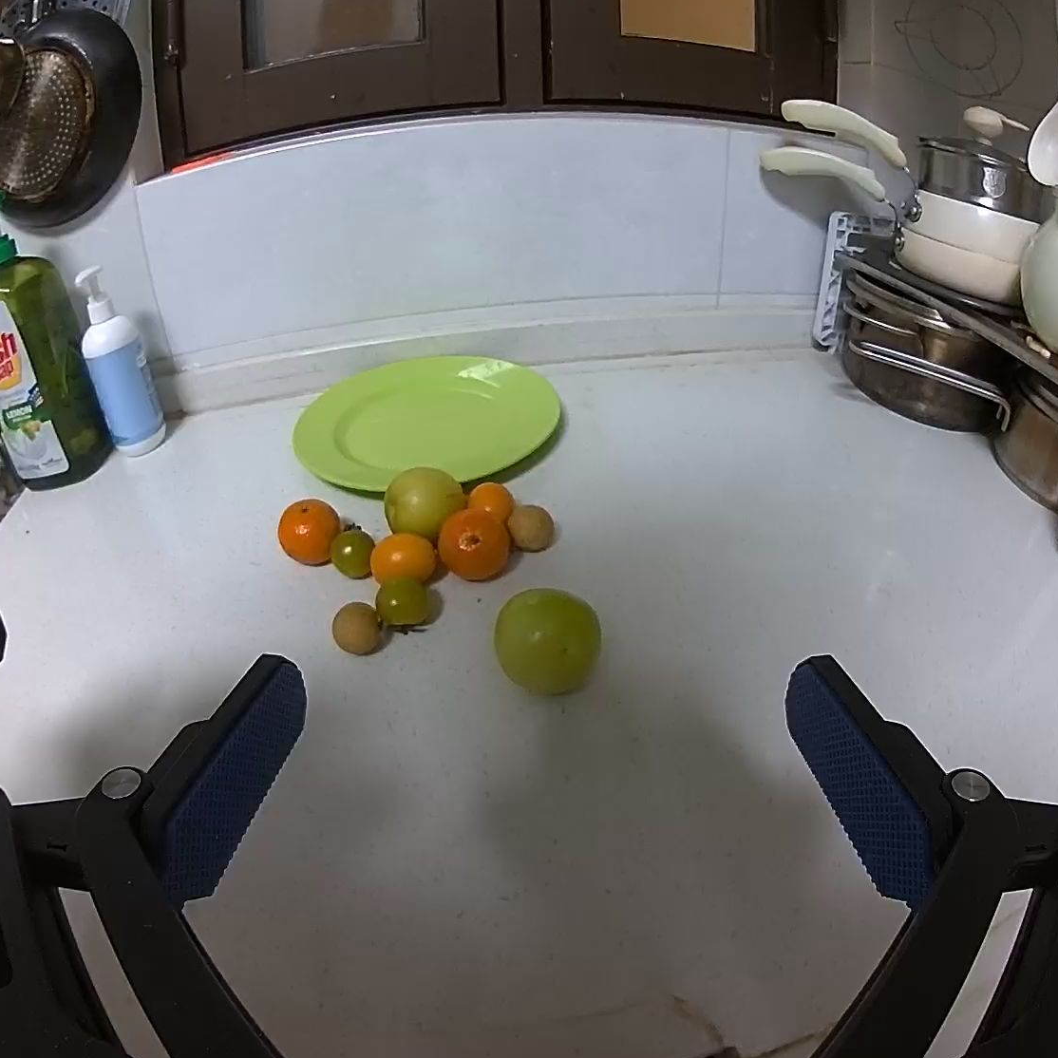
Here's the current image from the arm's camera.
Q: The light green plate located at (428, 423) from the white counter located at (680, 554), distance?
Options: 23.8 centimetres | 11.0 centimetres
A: 23.8 centimetres
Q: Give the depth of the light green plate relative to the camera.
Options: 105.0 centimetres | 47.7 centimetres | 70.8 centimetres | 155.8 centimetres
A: 47.7 centimetres
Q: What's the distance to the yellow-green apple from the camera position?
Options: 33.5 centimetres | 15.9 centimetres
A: 33.5 centimetres
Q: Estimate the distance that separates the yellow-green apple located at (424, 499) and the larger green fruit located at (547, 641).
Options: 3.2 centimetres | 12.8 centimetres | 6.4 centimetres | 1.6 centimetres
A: 12.8 centimetres
